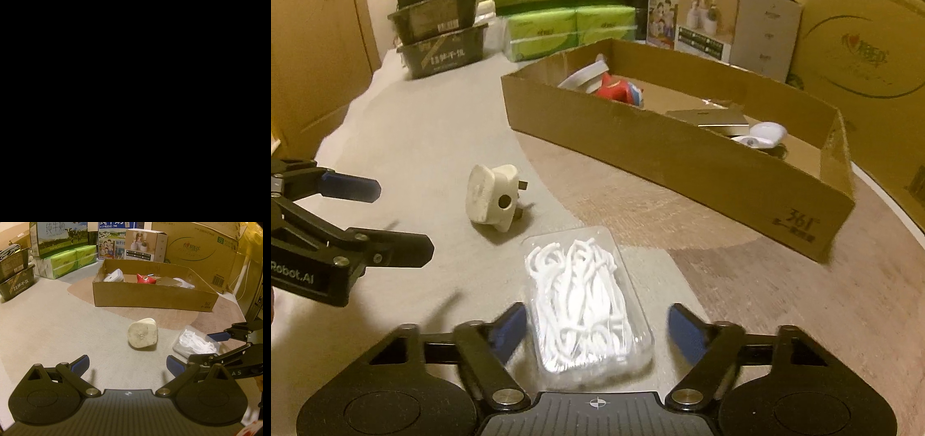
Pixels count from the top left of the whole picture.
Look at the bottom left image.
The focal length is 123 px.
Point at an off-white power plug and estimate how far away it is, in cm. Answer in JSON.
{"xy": [143, 333], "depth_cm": 19.3}
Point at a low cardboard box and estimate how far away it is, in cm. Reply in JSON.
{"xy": [154, 299], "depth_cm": 27.6}
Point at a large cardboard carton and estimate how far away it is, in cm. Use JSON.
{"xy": [197, 251], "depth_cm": 38.7}
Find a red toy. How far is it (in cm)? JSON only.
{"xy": [145, 279], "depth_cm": 26.8}
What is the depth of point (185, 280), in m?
0.449
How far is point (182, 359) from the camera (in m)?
0.198
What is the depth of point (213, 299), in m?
0.279
